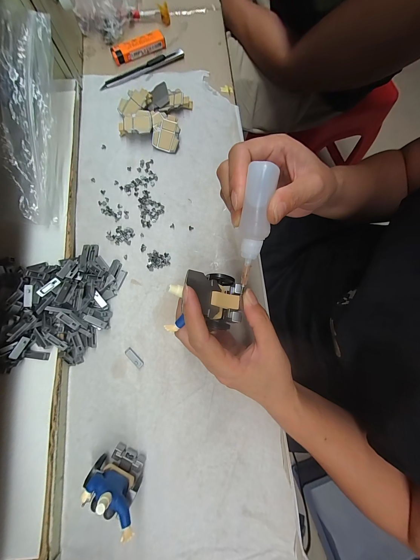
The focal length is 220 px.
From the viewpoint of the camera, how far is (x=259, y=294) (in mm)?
272

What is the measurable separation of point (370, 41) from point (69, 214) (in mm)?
418

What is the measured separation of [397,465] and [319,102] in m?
0.612

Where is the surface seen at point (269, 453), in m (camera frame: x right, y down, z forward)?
(0.062, 0.181, 0.234)

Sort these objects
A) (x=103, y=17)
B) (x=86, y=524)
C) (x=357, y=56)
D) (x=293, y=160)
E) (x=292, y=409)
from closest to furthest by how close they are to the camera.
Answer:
(x=293, y=160) → (x=292, y=409) → (x=86, y=524) → (x=357, y=56) → (x=103, y=17)

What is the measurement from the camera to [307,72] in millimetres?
367

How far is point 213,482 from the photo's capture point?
0.229 meters

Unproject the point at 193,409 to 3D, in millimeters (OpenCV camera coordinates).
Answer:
(-18, 139, 243)

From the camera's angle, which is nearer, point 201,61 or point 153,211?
point 153,211

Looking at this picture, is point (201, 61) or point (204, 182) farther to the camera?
point (201, 61)

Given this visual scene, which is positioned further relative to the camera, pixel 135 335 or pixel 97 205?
pixel 97 205

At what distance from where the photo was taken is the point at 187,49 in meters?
0.338

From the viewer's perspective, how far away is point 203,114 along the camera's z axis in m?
0.316

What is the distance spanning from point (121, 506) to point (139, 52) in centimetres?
54.2

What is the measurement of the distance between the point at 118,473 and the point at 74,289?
0.610 ft

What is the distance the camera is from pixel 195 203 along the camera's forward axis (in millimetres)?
288

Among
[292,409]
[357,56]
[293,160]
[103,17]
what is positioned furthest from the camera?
[103,17]

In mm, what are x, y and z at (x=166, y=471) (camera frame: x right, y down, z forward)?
(-45, 197, 231)

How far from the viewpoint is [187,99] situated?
0.310 metres

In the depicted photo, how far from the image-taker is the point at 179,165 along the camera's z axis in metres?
0.301

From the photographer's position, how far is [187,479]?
22.9 centimetres

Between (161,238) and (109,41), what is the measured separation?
32.1 cm

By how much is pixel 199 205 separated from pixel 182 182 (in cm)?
4.0
